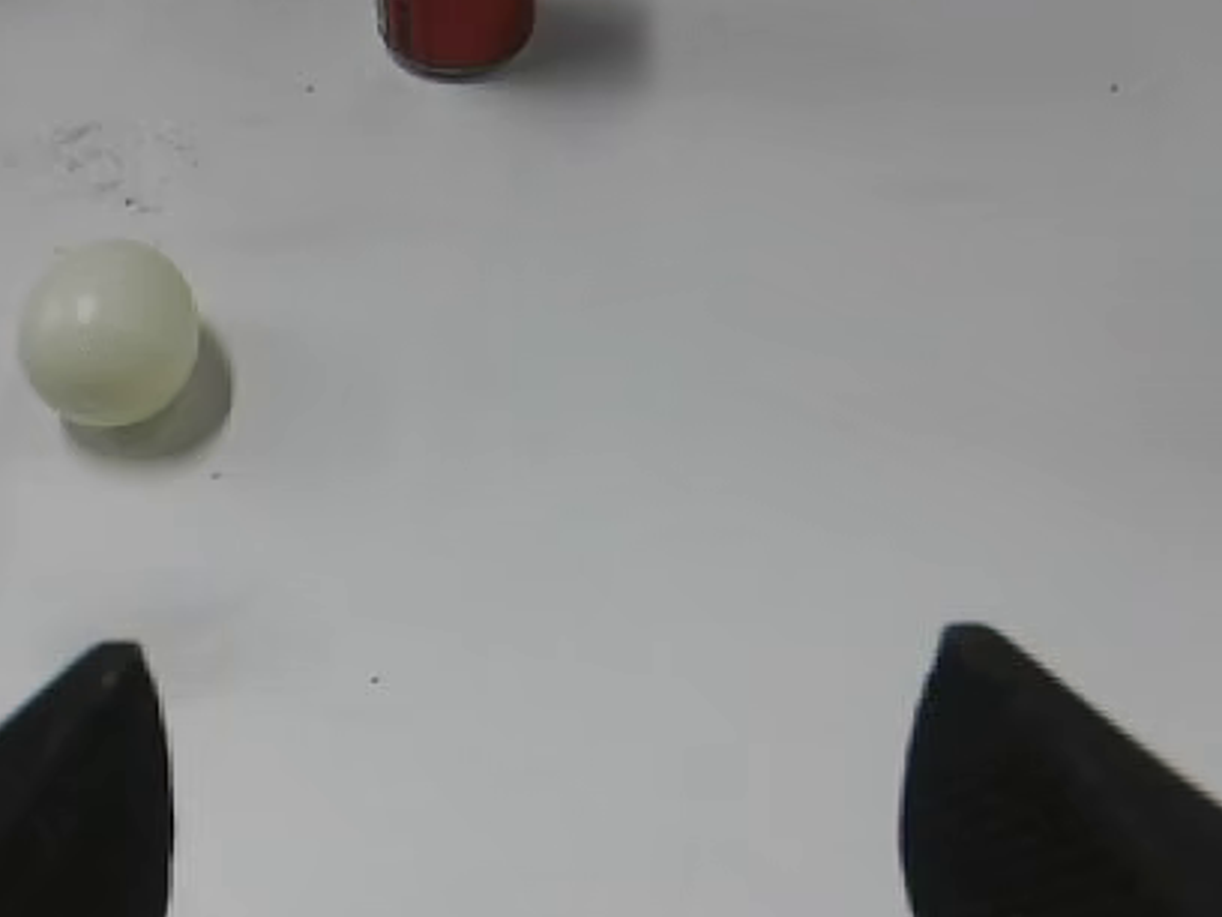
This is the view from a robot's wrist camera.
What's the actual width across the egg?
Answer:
Somewhere near 1.8 in.
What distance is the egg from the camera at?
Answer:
15.3 in or so.
